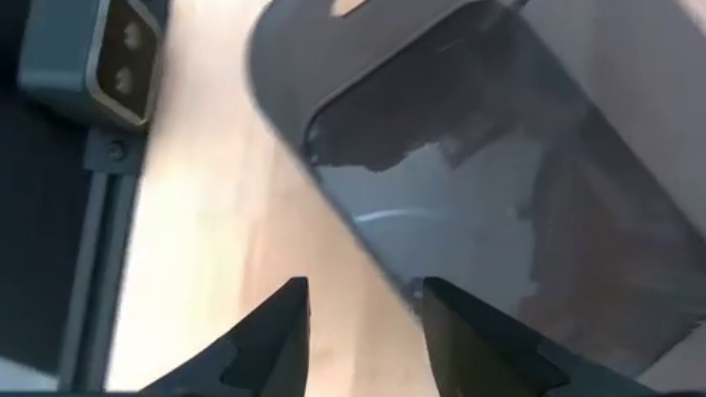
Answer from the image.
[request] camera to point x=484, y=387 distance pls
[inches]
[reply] 3.0 inches
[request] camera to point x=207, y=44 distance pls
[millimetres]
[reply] 213 millimetres
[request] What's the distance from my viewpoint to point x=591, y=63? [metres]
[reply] 0.219 metres
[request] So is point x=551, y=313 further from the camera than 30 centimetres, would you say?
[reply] No
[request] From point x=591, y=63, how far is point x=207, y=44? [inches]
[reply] 6.9 inches
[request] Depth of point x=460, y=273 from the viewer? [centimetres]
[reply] 20.3 centimetres
